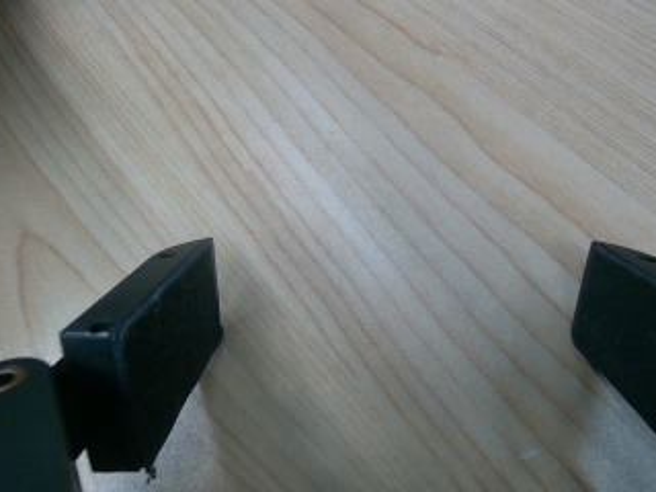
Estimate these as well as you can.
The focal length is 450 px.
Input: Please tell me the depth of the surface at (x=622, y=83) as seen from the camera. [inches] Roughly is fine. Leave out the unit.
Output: 5
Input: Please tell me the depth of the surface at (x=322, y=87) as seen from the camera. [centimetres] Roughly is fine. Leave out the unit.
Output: 14
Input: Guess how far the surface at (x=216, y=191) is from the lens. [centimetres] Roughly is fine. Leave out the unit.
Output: 13
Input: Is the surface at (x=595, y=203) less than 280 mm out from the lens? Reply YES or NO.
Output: YES
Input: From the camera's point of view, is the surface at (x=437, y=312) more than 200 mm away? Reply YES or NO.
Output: NO
